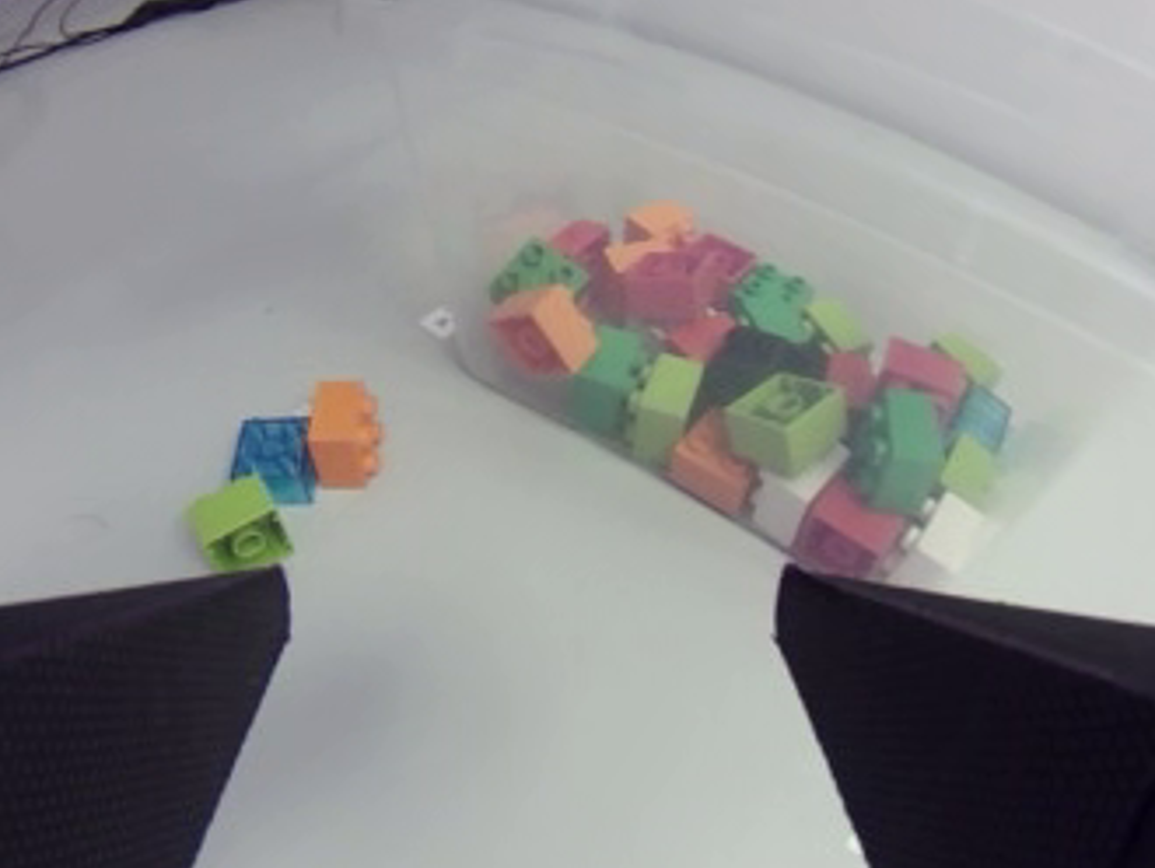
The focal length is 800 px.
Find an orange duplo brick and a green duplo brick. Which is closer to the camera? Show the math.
Orange duplo brick: at (344, 411), depth ≈ 30.5 cm
Green duplo brick: at (789, 418), depth ≈ 24.1 cm
Depths: 24.1 < 30.5
Closer to the camera: green duplo brick
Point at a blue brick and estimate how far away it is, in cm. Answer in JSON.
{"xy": [274, 439], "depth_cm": 31.1}
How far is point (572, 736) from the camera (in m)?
0.245
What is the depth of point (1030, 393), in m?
0.173
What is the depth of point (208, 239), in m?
0.443
